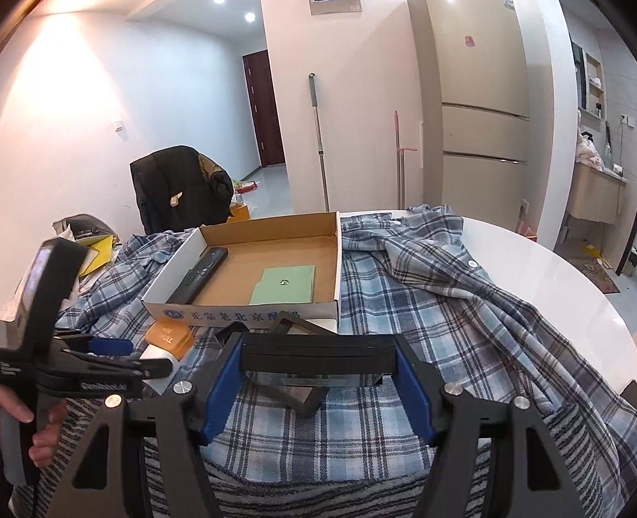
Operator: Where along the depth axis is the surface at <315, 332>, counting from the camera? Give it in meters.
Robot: 0.209 m from the camera.
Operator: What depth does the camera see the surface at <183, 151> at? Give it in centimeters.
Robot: 130.4 cm or so.
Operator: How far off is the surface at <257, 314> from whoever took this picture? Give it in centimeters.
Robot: It's 24.2 cm away.
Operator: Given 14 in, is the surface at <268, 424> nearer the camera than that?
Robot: Yes
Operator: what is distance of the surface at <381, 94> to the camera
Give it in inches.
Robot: Around 53.1 in.
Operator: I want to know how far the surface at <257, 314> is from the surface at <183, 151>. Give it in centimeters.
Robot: Roughly 148.9 cm.
